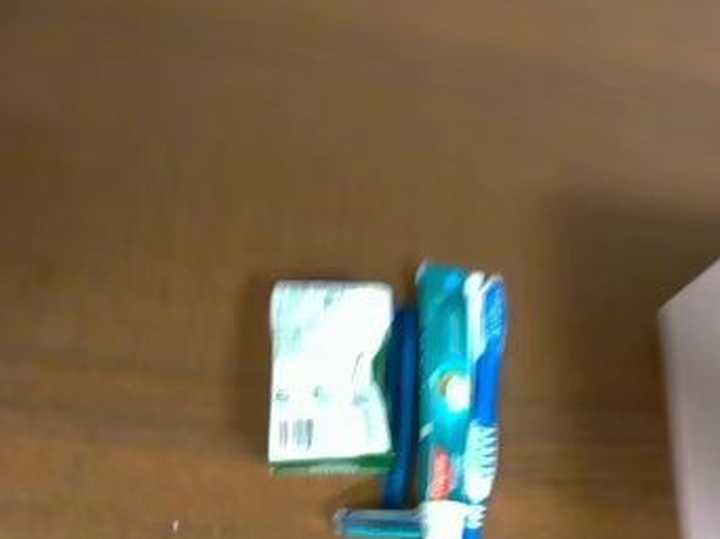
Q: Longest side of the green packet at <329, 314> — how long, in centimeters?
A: 8.9 cm end to end.
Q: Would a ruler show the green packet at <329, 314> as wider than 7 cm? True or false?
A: False
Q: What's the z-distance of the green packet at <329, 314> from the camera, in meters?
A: The camera is 0.315 m from the green packet at <329, 314>.
